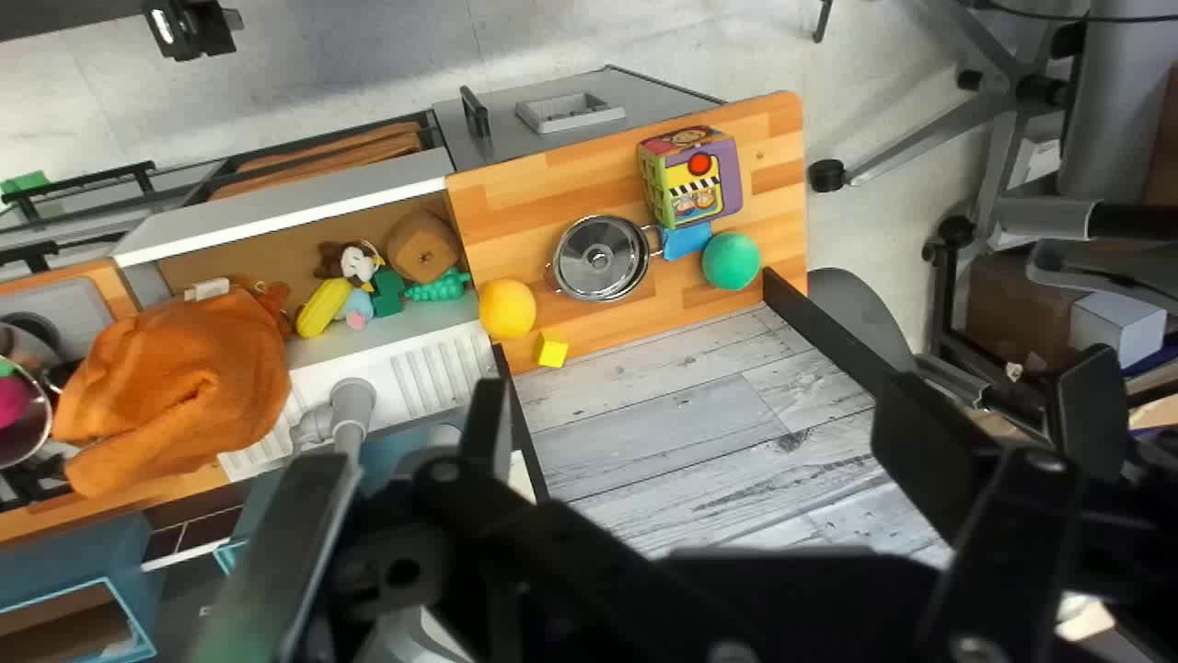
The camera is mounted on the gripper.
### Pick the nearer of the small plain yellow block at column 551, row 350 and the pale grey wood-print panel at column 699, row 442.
the pale grey wood-print panel

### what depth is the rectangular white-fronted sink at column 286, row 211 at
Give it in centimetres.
approximately 68.2 centimetres

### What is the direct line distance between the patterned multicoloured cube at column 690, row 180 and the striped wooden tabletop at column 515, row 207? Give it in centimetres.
approximately 18.2 centimetres

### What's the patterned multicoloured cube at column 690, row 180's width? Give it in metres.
approximately 0.098 metres

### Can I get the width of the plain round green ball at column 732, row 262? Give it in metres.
approximately 0.065 metres

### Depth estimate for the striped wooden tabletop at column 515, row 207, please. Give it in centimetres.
approximately 70.3 centimetres

